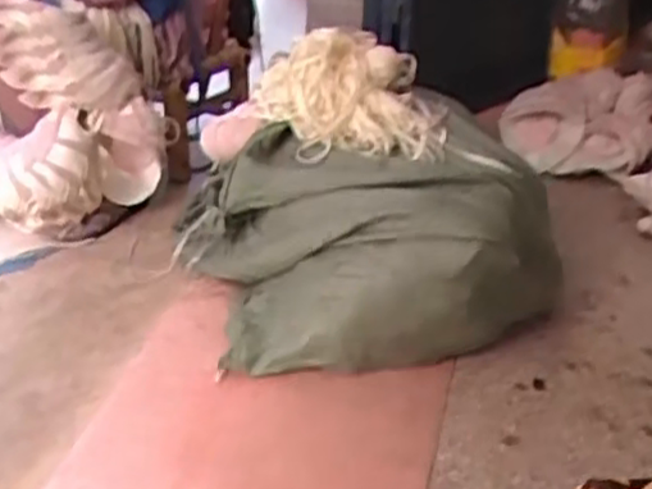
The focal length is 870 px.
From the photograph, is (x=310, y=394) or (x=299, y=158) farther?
(x=299, y=158)

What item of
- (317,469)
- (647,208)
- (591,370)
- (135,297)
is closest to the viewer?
(317,469)

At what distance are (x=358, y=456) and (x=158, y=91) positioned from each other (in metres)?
1.060

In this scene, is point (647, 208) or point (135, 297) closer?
point (135, 297)

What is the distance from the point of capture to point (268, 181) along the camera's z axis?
1.450 meters

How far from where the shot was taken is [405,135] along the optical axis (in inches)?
59.92

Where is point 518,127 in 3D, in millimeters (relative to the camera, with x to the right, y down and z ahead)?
(462, -282, 2094)

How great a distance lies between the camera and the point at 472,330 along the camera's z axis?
1.440 meters

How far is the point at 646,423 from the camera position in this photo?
1.422 metres

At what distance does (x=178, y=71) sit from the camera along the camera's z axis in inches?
75.18

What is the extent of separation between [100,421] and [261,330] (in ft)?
0.917

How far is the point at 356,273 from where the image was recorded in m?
1.327

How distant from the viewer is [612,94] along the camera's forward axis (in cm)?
233.7

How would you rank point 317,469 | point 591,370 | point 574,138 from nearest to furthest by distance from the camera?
point 317,469
point 591,370
point 574,138

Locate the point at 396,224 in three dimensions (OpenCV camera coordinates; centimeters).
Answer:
(10.9, -3.1, 135.4)

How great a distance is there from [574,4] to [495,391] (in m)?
1.434

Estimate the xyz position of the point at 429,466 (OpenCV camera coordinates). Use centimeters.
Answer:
(15.4, 32.9, 129.1)

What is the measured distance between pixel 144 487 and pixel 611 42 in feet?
6.163

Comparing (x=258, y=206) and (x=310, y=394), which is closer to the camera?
(x=310, y=394)

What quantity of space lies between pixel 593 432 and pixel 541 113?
3.555 feet

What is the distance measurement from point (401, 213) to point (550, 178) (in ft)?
2.429

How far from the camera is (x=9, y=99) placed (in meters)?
1.677

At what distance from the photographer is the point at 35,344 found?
57.80 inches
